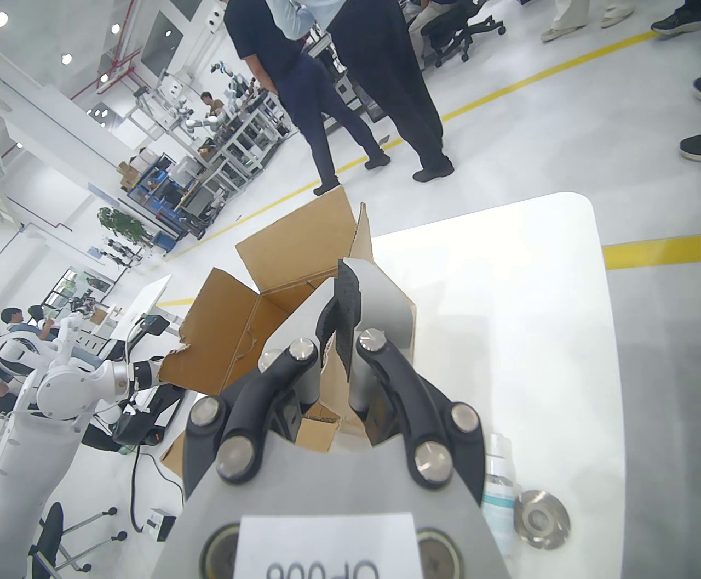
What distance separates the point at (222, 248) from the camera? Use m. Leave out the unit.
3.919
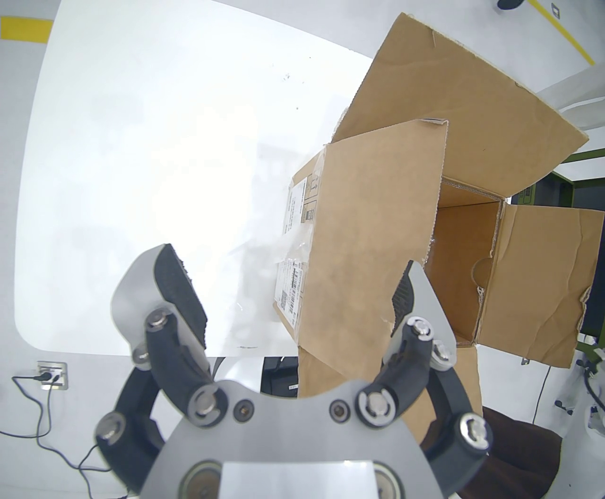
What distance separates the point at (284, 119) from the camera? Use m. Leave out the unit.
0.391
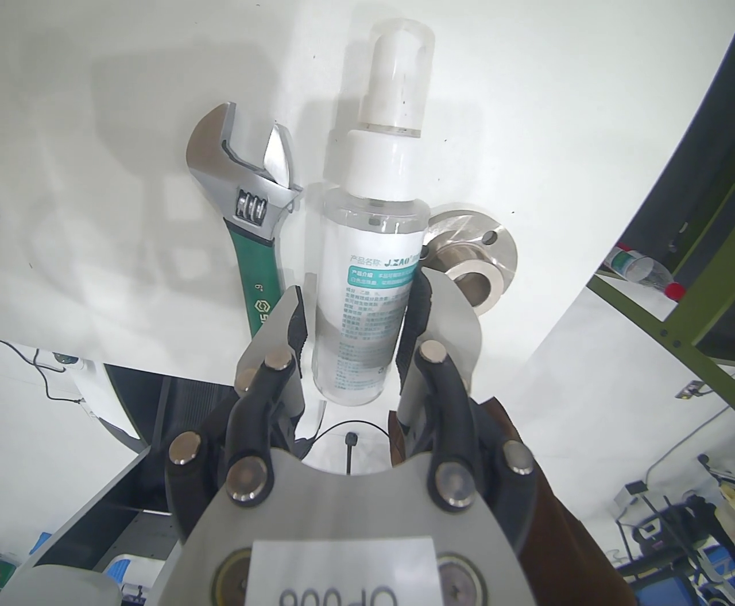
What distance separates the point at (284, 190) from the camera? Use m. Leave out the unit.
0.107
